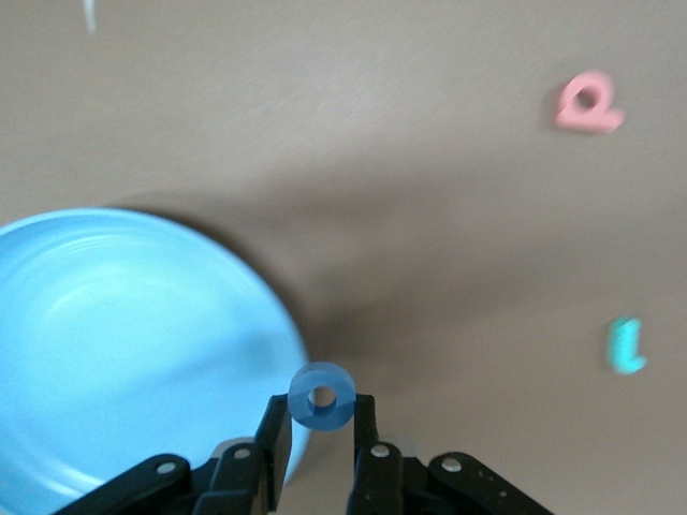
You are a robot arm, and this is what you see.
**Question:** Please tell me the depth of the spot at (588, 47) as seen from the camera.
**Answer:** 20.4 cm

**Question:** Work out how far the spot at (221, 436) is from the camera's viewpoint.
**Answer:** 24.1 cm

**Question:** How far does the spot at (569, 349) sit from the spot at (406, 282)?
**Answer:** 10.7 cm

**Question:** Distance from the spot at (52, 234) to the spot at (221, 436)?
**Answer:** 14.1 cm

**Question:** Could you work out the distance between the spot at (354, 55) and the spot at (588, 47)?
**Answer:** 11.6 cm

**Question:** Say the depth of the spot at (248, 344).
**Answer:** 22.7 cm

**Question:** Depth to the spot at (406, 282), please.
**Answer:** 23.0 cm

